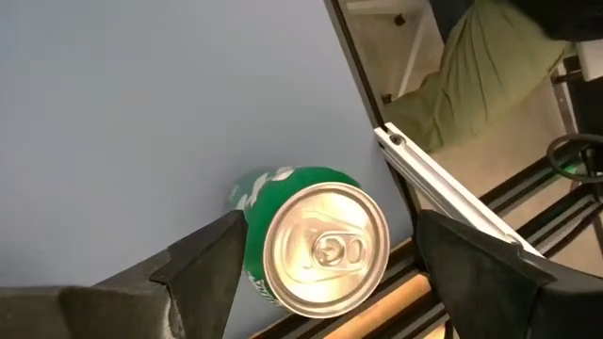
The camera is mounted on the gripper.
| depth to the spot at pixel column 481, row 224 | 19.2 cm |
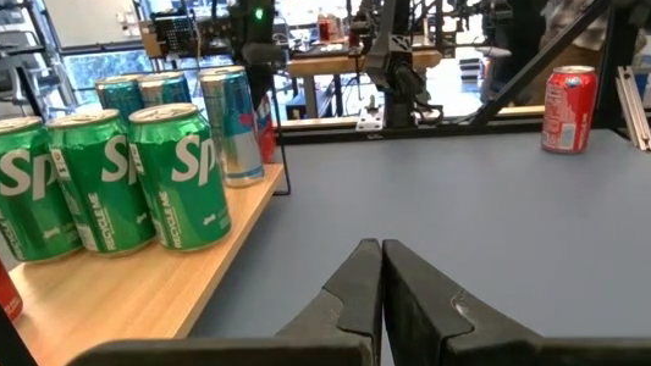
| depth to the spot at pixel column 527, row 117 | 76.3 cm |
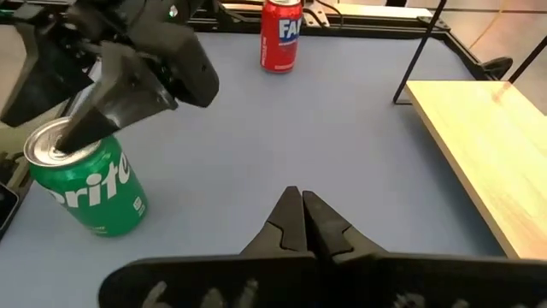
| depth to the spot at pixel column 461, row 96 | 44.3 cm |
